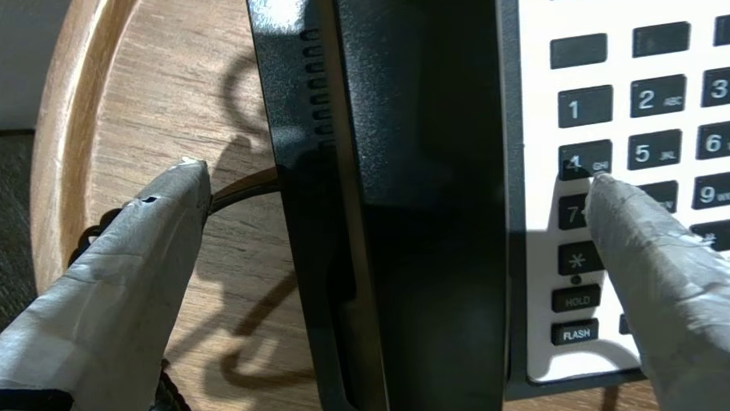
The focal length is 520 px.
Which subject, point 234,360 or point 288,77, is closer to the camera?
point 288,77

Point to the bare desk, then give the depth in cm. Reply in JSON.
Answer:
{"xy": [173, 74], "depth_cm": 19.1}

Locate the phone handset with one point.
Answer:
(421, 177)

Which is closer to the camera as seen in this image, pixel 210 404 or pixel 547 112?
pixel 547 112

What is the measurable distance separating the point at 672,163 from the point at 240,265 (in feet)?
0.496

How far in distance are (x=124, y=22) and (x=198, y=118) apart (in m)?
0.042

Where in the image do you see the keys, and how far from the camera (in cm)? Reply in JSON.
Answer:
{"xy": [656, 97], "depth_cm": 15.9}

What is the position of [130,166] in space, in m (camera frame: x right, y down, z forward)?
(-0.088, -0.015, 0.196)

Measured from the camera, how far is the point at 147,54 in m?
0.189

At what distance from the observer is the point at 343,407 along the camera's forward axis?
18.9 centimetres

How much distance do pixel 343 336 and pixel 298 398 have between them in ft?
0.193

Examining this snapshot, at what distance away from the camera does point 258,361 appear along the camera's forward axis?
21.2 cm

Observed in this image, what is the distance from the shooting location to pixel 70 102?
19.2 cm

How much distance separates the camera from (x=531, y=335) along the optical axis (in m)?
0.179

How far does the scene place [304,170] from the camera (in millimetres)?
159

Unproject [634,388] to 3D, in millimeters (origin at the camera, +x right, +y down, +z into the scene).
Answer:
(118, 80, 231)

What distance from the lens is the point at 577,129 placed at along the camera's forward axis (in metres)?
0.160

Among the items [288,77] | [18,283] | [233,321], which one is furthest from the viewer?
[18,283]

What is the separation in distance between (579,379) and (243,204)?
0.441 ft

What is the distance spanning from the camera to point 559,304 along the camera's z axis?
6.88 inches
